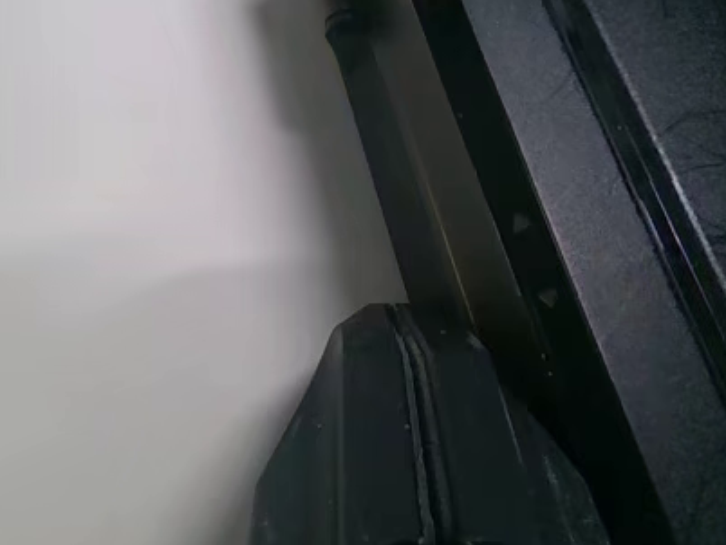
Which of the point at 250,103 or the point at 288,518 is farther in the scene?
the point at 250,103

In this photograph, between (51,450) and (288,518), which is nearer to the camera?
(288,518)

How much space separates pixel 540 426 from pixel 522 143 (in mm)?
31

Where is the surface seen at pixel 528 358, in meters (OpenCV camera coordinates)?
(0.017, 0.009, 0.074)

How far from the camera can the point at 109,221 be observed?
0.327 ft

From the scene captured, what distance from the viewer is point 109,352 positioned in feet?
0.301

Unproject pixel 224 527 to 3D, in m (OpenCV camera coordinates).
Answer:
(-0.017, 0.031, 0.086)

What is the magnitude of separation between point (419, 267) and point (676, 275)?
3.1 centimetres

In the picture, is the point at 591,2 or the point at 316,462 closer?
the point at 316,462

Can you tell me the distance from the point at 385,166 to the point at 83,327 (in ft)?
0.152

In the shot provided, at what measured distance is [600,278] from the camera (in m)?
0.074

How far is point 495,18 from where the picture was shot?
0.086m

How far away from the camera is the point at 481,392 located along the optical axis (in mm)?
69

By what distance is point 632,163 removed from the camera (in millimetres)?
83

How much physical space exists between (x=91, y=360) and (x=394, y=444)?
0.153 feet

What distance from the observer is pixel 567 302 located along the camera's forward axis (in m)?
0.073

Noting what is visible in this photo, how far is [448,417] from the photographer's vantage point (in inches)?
2.63

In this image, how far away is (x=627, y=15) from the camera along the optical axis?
0.311 feet

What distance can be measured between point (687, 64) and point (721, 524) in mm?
57

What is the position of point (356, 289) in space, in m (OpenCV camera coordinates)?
(-0.001, 0.003, 0.106)

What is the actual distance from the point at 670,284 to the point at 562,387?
0.017m
